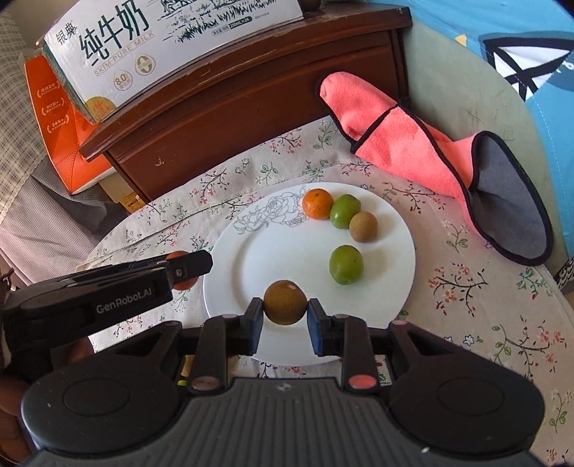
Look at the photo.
Question: Need depth of point (x=339, y=304) from the camera.
Answer: 218 millimeters

Question: Work out how far the white plate at (x=402, y=230) is from the camera's viewpoint.
Answer: 233 millimeters

Question: I want to know how far the brown round fruit at (x=285, y=303) is from the camera.
Answer: 138 millimeters

Question: What depth would a depth sensor at the camera report for point (x=357, y=114)?
Answer: 305 millimeters

